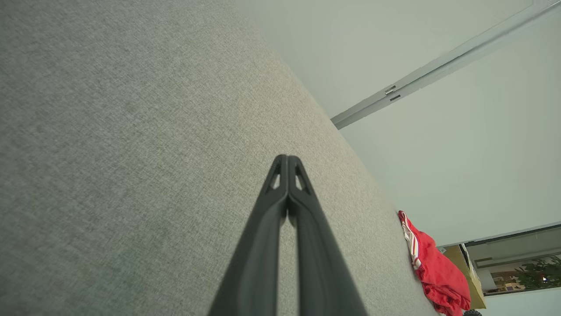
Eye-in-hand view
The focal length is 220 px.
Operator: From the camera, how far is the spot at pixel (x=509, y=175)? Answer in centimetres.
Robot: ~74.6 cm
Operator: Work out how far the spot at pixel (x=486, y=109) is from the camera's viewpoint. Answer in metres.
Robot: ~0.651 m
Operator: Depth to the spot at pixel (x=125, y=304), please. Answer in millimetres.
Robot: ~115 mm
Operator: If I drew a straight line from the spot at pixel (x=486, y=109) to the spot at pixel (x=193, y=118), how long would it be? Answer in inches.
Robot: ~34.1 in
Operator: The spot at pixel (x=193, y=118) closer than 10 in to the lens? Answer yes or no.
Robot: yes
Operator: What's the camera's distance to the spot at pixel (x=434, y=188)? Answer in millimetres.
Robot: ~861 mm
